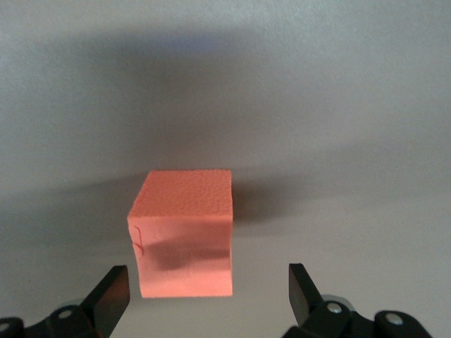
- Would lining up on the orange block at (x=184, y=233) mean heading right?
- no
